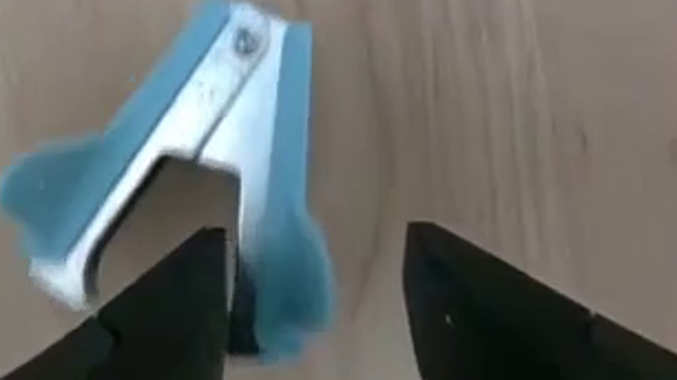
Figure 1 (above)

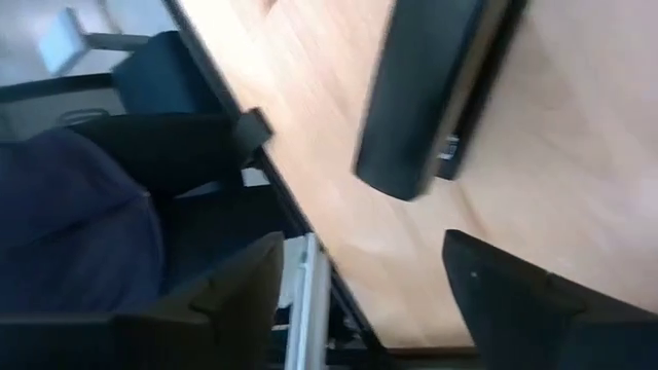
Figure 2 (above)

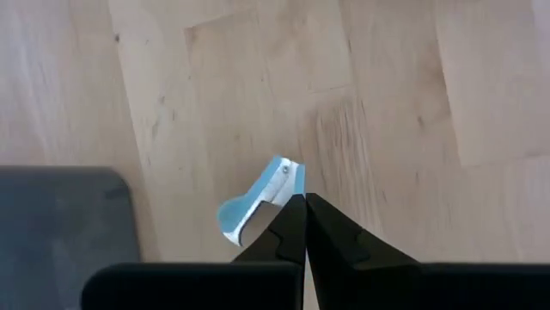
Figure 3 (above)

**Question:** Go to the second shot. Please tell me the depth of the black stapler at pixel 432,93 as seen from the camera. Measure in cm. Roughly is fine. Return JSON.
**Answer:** {"estimate_cm": 11}

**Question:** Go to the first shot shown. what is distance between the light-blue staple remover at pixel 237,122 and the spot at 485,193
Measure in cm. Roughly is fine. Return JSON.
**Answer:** {"estimate_cm": 4}

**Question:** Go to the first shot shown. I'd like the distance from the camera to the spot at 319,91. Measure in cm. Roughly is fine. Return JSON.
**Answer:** {"estimate_cm": 12}

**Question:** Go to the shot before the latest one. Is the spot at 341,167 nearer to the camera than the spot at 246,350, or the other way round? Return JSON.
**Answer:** {"estimate": "spot at 246,350"}

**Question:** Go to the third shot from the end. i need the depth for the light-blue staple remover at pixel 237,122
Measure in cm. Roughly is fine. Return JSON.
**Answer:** {"estimate_cm": 11}

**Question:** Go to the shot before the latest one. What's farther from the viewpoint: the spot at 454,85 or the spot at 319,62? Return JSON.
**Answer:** {"estimate": "spot at 319,62"}

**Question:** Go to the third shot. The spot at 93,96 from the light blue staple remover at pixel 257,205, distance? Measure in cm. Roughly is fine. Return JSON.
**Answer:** {"estimate_cm": 13}

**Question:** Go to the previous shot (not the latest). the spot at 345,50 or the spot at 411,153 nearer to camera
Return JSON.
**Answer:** {"estimate": "spot at 411,153"}

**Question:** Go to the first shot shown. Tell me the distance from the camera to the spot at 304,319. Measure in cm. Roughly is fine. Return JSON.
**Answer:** {"estimate_cm": 11}

